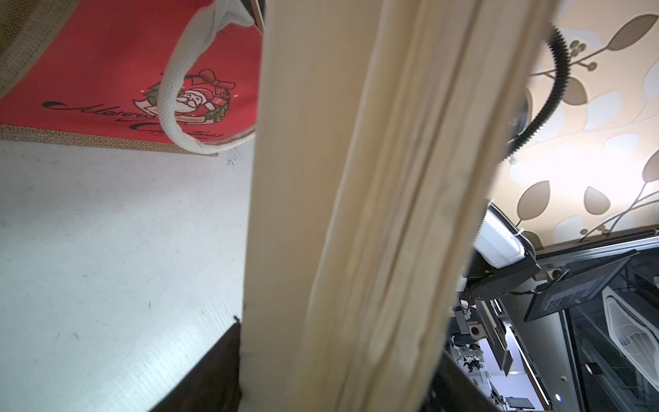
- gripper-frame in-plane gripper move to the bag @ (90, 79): Left: 193 mm; up: 90 mm.
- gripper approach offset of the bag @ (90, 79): 147 mm.
